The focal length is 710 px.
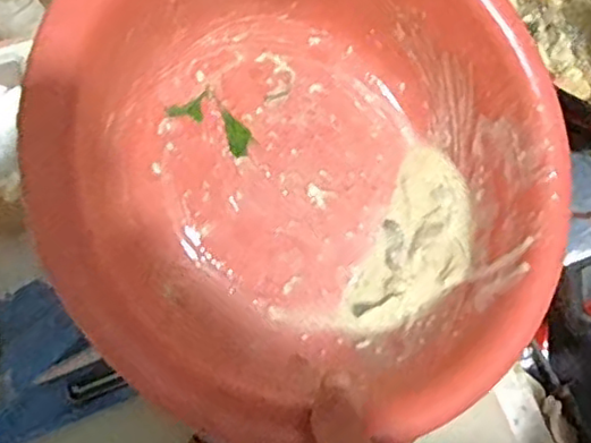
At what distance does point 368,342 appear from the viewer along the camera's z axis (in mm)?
401

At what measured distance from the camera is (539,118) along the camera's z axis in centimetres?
39.7

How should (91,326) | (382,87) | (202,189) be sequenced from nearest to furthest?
(91,326)
(202,189)
(382,87)

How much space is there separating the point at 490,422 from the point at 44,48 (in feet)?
1.143

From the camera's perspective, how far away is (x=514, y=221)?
1.305 ft

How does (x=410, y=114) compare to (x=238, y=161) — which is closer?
(x=238, y=161)

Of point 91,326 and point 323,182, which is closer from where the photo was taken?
point 91,326

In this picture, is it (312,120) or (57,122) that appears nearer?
(57,122)

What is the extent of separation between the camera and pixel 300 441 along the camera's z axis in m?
0.315

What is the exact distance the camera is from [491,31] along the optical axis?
15.53 inches

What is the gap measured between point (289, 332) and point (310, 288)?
28 millimetres

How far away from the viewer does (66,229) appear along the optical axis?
300 mm

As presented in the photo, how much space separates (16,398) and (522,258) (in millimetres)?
352

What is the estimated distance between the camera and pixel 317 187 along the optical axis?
422 mm

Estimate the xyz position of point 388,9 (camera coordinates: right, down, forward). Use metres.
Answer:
(0.057, -0.128, 0.417)

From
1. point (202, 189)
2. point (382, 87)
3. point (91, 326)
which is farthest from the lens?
point (382, 87)

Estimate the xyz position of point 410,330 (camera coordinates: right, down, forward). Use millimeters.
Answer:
(66, 61, 398)

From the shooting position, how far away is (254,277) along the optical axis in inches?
15.77

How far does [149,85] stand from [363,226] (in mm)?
146

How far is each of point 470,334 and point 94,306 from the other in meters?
0.186

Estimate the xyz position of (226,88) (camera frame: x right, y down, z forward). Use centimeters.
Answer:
(-3.8, -7.6, 41.0)

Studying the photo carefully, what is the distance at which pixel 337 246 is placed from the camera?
42.3 cm
